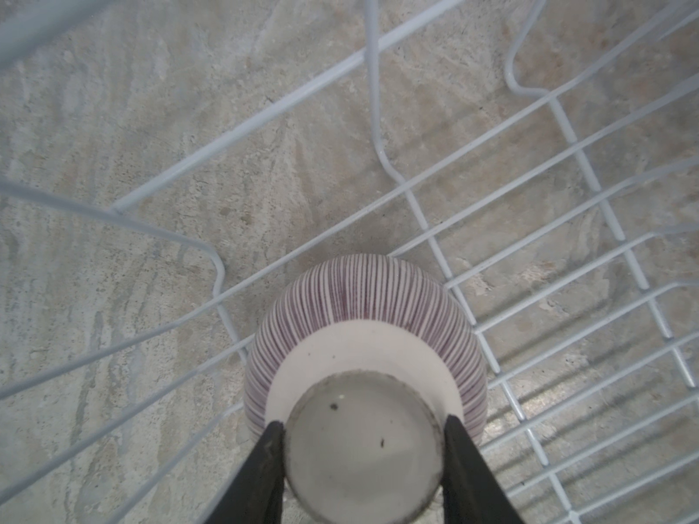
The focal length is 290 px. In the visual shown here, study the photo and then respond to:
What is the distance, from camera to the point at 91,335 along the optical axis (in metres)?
0.178

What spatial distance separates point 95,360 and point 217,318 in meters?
0.076

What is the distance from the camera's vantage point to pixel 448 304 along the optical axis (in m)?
0.118

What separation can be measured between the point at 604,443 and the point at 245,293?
225 millimetres

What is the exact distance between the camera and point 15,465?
181 millimetres

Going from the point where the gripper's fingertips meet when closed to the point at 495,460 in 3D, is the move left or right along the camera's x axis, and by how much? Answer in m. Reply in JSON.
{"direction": "right", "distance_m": 0.084}

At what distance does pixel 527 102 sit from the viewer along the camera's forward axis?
165 millimetres

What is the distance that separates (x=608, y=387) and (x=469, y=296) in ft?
0.308

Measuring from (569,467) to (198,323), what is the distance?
0.757 ft

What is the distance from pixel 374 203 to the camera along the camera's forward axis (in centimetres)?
15.3

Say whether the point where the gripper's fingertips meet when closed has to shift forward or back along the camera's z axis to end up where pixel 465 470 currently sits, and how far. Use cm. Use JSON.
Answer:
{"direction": "back", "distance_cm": 2.2}

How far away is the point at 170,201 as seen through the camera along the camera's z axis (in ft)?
0.574

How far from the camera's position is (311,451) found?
8.8cm

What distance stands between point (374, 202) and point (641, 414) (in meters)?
0.191

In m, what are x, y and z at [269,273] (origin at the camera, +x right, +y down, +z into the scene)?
(-0.047, 0.007, 0.173)

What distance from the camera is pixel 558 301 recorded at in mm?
165

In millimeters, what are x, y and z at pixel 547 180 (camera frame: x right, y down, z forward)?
(112, -43, 165)

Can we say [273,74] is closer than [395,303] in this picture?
No

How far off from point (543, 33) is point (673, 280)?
0.150 m

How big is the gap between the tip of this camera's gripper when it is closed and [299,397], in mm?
21

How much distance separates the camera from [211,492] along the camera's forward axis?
0.176m

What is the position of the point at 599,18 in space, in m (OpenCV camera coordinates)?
(0.139, -0.126, 0.163)

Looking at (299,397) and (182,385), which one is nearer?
(299,397)

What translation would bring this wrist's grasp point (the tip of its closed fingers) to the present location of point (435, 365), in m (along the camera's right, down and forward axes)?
(0.030, -0.018, 0.012)
